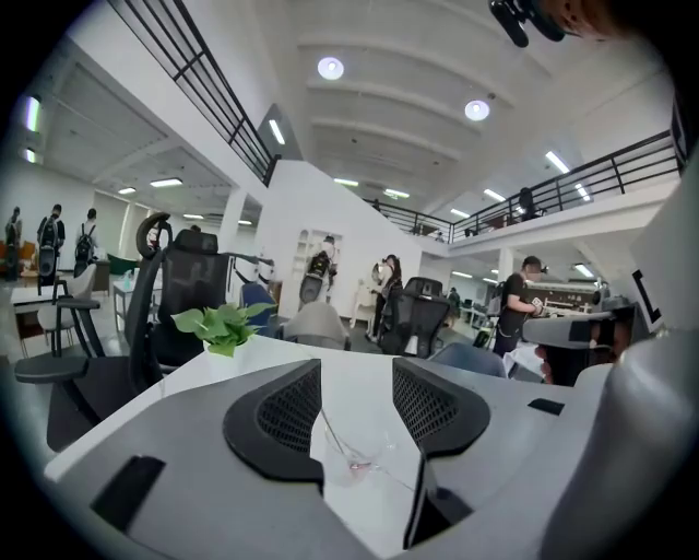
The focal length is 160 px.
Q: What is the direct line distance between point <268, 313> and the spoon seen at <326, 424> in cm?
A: 142
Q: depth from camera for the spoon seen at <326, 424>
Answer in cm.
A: 27
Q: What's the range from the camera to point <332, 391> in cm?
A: 38
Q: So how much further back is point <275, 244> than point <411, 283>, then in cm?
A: 202
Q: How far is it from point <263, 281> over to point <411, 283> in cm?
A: 267
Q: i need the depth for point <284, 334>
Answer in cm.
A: 108
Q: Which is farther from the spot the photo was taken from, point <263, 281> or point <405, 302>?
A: point <263, 281>
